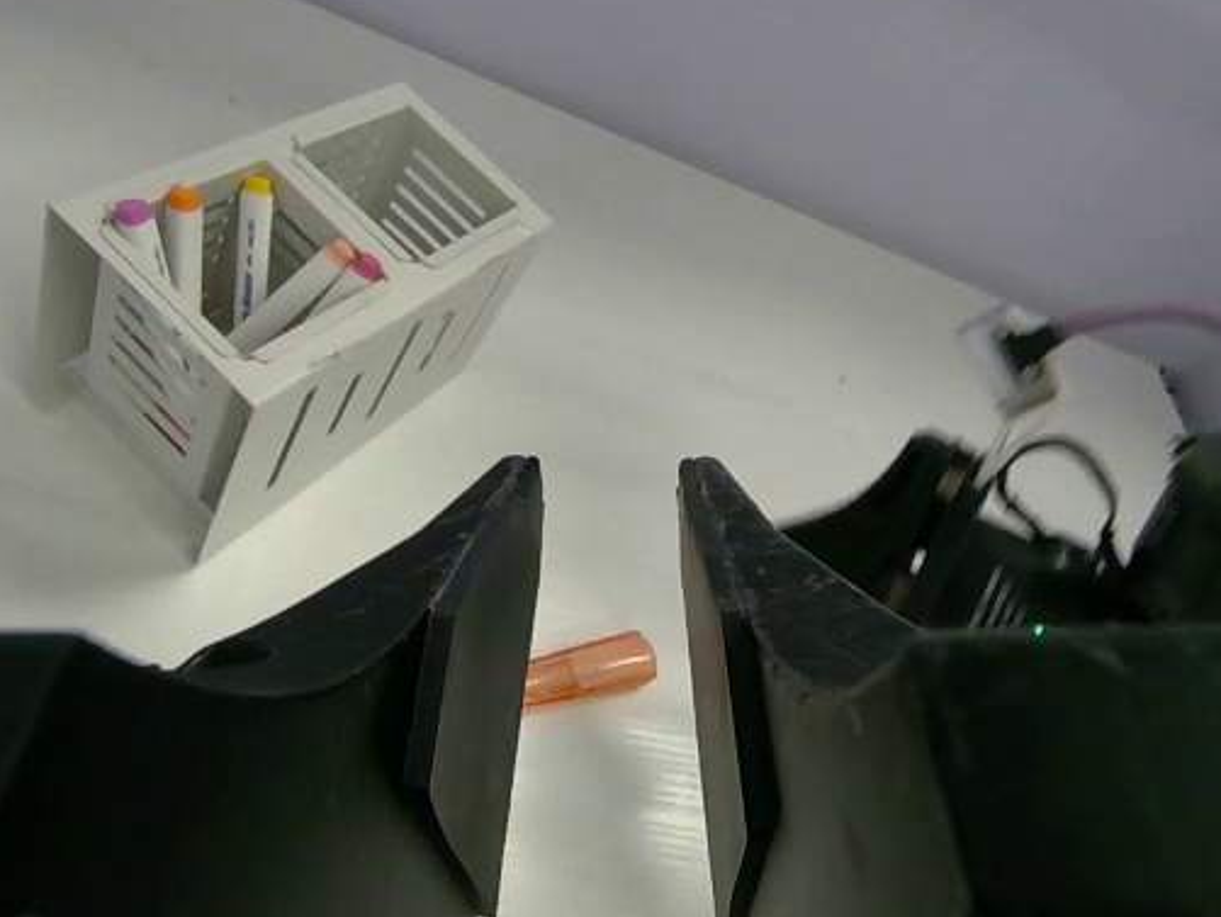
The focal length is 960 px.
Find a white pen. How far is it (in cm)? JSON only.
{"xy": [256, 198], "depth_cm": 39.8}
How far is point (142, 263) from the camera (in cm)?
34.5
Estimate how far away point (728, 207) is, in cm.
76.9
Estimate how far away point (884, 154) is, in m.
0.829
